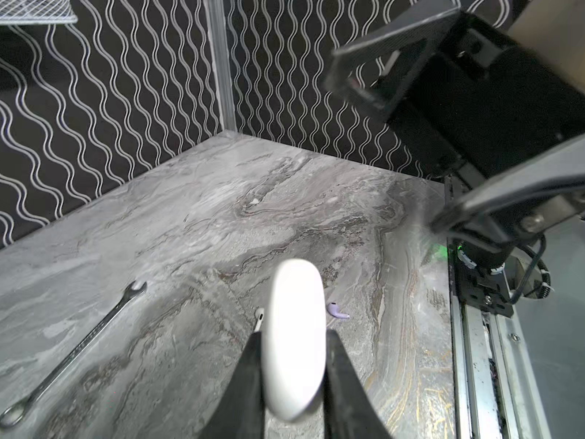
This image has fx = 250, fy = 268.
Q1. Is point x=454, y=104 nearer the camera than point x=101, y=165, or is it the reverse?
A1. point x=454, y=104

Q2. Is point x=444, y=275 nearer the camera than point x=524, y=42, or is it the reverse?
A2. point x=524, y=42

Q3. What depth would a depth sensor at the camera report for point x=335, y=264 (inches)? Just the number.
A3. 17.0

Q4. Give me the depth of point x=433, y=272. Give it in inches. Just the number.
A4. 16.6

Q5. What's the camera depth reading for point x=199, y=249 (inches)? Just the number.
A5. 17.6

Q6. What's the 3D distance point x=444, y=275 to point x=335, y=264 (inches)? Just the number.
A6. 7.2

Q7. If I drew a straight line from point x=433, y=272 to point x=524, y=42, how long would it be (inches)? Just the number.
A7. 14.5

